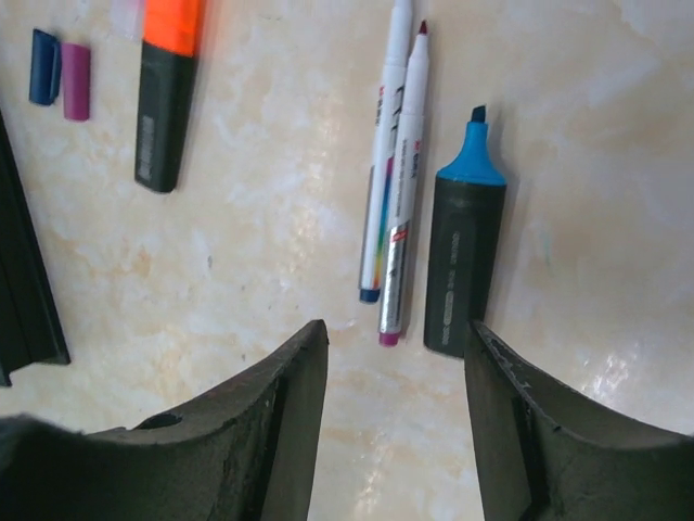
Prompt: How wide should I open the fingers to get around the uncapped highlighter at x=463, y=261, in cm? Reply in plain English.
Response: The width across the uncapped highlighter at x=463, y=261 works out to 2.6 centimetres.

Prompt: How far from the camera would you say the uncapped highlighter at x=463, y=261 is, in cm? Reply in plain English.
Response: Seen from the camera, the uncapped highlighter at x=463, y=261 lies at a depth of 18.1 centimetres.

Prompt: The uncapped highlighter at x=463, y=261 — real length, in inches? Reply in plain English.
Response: The longest measurement of the uncapped highlighter at x=463, y=261 is around 3.9 inches.

